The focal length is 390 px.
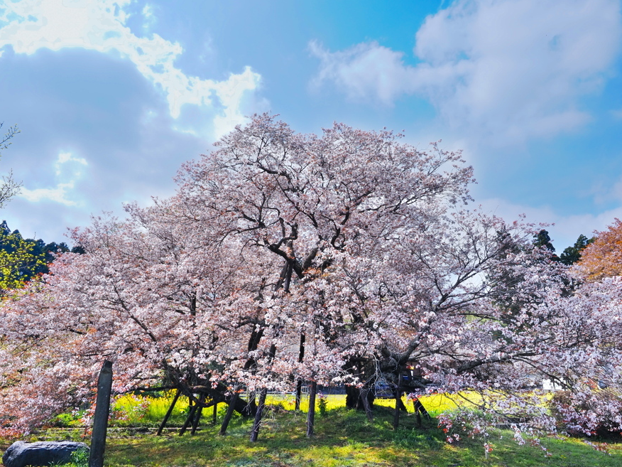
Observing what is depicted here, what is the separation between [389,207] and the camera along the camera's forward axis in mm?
14386

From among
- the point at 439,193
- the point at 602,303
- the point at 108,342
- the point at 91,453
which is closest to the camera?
the point at 91,453

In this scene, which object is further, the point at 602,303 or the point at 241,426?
the point at 241,426

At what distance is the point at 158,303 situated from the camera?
13.0 metres

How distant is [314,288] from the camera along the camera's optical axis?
11699mm

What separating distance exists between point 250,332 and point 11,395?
7096 millimetres

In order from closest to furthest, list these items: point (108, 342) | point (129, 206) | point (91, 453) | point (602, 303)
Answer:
1. point (91, 453)
2. point (602, 303)
3. point (108, 342)
4. point (129, 206)

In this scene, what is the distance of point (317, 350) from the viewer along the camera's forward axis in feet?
36.5

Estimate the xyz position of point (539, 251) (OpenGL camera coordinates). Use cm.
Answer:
(704, -57, -1176)

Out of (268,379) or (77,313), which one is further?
(77,313)

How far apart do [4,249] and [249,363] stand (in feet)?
37.0

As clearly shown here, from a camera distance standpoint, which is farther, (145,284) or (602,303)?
(145,284)

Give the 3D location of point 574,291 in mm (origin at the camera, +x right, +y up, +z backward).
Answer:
(8239, -1815, -11875)

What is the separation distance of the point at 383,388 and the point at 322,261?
479cm

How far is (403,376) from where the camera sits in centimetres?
1372

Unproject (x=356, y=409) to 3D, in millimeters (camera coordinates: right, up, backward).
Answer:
(1812, -6914, -15135)

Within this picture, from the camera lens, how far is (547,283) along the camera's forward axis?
11.0 meters

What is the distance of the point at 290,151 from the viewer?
48.2 feet

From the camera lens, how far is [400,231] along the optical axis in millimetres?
13316

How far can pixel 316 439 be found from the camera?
1192 cm

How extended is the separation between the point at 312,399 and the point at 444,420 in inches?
176

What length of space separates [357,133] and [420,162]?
2613 mm

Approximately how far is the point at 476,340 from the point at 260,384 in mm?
5884
